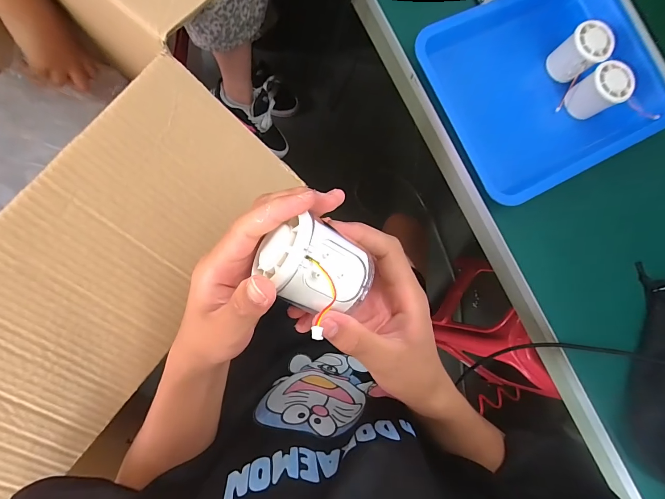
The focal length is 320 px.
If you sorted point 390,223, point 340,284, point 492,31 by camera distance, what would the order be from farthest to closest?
point 390,223, point 492,31, point 340,284

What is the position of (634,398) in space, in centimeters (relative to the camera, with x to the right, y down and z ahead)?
(42.4, 21.0, 45.7)

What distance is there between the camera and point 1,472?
28.4 centimetres

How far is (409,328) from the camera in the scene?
0.735 feet

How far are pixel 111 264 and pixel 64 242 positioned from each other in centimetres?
3.9

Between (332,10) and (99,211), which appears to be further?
(332,10)

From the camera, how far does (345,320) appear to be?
20.2cm

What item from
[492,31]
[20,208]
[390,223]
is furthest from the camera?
[390,223]

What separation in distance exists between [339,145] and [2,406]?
1112 millimetres

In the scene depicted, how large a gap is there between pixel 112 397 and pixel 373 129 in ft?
3.47

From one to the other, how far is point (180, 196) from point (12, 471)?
28.5 centimetres

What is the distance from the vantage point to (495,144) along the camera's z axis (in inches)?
21.26

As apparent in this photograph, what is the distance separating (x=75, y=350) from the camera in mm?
290

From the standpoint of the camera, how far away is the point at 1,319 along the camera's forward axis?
26.8 centimetres

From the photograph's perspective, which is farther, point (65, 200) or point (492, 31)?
point (492, 31)

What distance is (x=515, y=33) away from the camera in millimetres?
536

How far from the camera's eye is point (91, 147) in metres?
0.28

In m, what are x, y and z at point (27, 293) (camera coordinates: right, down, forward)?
(-0.258, 0.038, 0.274)

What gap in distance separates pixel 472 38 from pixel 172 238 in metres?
0.59

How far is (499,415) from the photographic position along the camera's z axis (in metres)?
1.12

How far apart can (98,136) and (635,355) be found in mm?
706

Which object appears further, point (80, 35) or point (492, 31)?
point (492, 31)

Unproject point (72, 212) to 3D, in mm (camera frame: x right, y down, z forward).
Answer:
(-224, -32, 278)
